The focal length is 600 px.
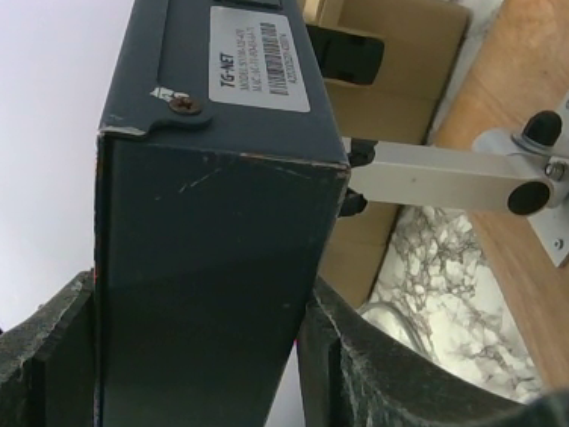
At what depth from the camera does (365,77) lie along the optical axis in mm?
659

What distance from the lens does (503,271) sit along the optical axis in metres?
0.513

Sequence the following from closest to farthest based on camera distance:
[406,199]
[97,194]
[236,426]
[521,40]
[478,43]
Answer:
[97,194] → [236,426] → [406,199] → [521,40] → [478,43]

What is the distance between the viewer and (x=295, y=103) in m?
0.116

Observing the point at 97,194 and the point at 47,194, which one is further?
the point at 47,194

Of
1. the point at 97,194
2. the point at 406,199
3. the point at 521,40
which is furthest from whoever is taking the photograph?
the point at 521,40

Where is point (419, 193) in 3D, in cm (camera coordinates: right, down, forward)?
(8.6, -1.3, 38.7)

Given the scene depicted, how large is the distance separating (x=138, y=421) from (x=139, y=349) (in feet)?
0.095

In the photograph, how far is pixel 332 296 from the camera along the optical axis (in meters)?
0.123

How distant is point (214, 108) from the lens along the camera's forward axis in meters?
0.109

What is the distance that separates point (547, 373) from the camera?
0.438 m

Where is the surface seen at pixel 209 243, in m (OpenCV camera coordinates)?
(-0.014, 0.006, 0.110)

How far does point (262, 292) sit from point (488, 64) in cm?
54.6

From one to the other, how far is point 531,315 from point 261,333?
1.282 feet

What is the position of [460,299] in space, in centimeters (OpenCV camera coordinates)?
(17.1, 8.3, 59.5)

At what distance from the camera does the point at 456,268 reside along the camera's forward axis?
615 millimetres

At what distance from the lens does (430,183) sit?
1.263 ft

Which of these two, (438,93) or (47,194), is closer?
(438,93)

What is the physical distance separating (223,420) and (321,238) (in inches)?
2.49

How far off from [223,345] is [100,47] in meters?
0.919

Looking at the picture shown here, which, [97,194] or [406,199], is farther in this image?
[406,199]

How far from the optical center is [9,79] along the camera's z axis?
918 mm

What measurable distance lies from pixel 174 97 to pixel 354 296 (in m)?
0.732
